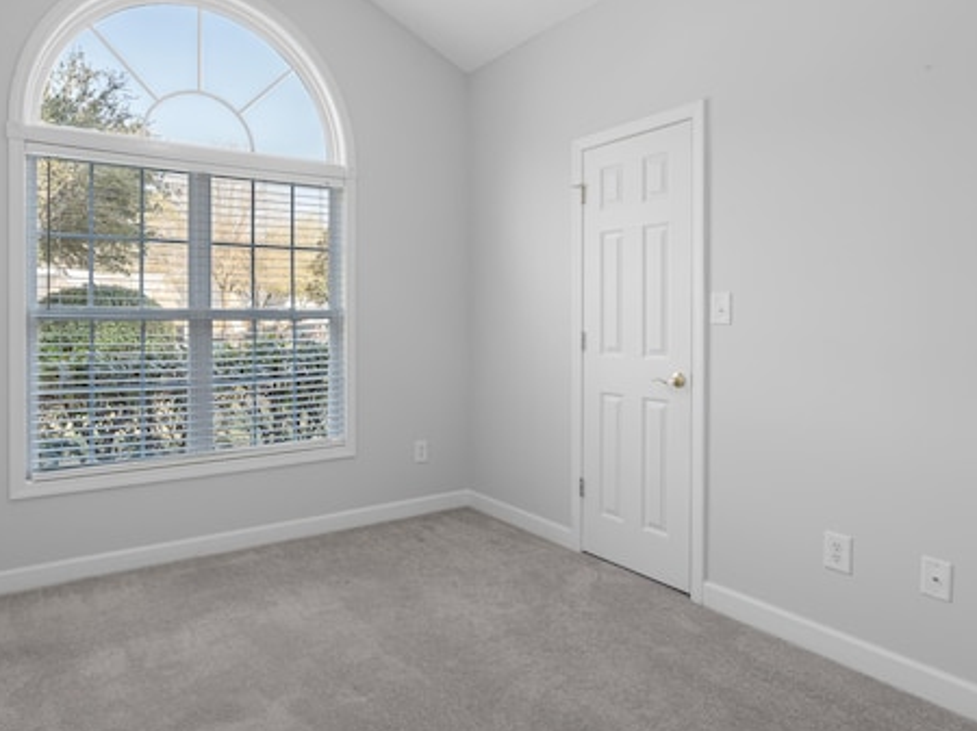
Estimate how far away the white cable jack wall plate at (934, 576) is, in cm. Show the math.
Edge pixels: (936, 557), (936, 599)
Actual size ≈ 13.0 cm
Size in the image = 599 - 557 = 42 px
Focal length ≈ 680 px
Depth = focal length * actual size / size in the image = 680 * 13.0 / 42 = 210.5 cm
